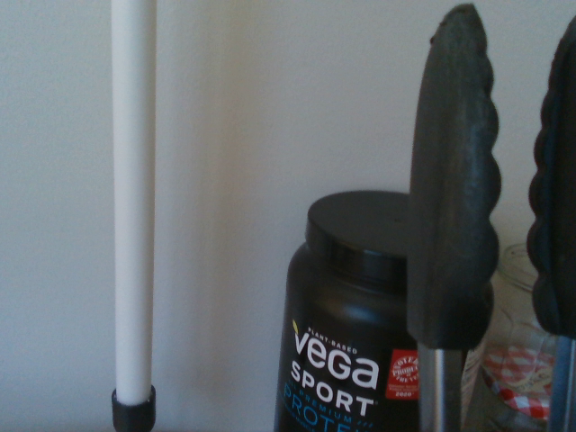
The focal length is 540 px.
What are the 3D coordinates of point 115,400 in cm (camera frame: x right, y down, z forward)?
(-11.2, 12.2, 35.4)

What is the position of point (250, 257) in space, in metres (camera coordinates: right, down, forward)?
(-0.028, 0.034, 0.391)

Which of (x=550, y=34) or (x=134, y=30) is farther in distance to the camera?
(x=550, y=34)

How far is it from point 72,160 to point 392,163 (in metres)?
0.213

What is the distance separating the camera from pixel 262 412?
1.444 ft

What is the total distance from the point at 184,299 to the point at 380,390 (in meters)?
0.160

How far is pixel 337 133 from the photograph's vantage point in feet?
1.203

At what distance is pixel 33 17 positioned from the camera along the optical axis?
0.324 metres

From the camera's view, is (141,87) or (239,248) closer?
(141,87)

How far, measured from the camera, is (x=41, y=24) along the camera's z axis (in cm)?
32.5

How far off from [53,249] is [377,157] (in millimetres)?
230

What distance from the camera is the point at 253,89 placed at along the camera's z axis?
349mm

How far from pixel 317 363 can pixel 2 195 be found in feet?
0.756

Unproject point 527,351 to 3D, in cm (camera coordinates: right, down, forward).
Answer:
(18.6, 10.9, 42.9)

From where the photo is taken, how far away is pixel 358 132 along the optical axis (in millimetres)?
369

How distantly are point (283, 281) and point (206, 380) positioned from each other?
102 millimetres

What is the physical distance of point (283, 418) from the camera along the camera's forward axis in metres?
0.369

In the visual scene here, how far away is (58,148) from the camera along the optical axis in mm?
352

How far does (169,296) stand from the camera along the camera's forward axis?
39.5 centimetres

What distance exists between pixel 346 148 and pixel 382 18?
8.5 centimetres

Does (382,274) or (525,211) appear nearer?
(382,274)
